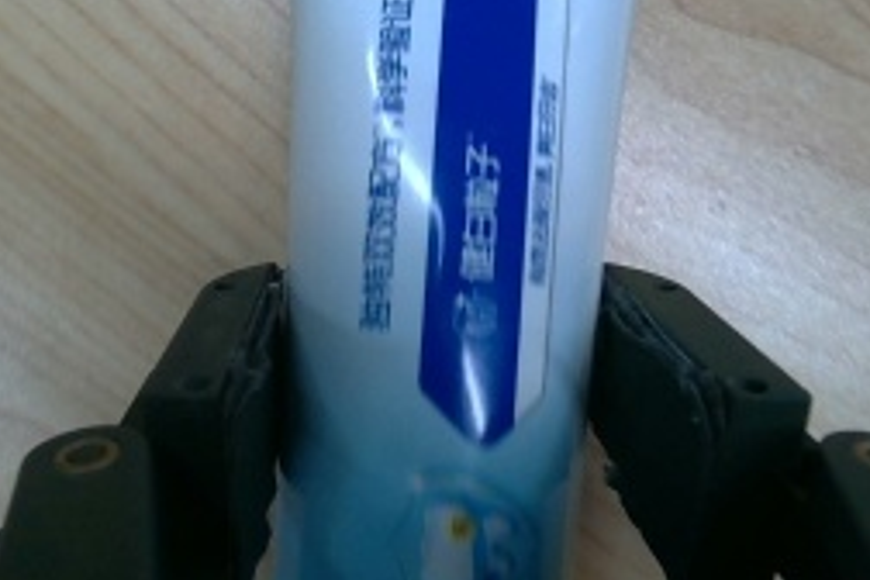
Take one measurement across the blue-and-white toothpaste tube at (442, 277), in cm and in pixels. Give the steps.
Actual span ≈ 3.3 cm
Opposite edges: (292, 273), (599, 283)
Span in the image = √((599 − 292)² + (283 − 273)²) = 307 px
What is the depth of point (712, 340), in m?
0.076
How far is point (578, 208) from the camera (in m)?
0.076
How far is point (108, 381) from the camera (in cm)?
12.0
